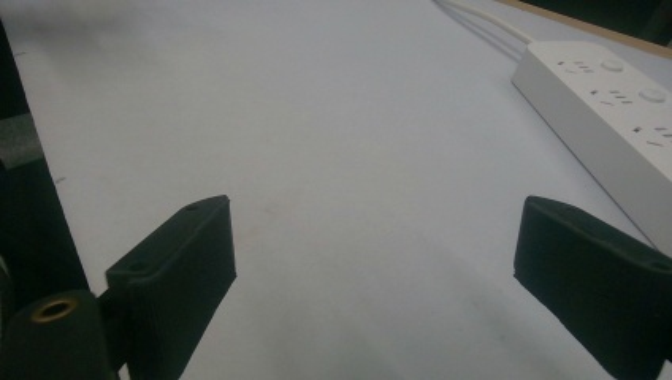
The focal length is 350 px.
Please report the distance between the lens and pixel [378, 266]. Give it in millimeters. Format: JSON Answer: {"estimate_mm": 164}
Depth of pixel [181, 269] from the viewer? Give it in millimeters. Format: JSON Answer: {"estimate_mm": 68}
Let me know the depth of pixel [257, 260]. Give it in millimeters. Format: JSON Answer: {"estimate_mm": 164}
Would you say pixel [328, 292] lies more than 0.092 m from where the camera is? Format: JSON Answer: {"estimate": true}
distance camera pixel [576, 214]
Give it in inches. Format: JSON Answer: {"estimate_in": 3}
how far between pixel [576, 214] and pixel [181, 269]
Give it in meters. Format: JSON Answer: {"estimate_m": 0.09}
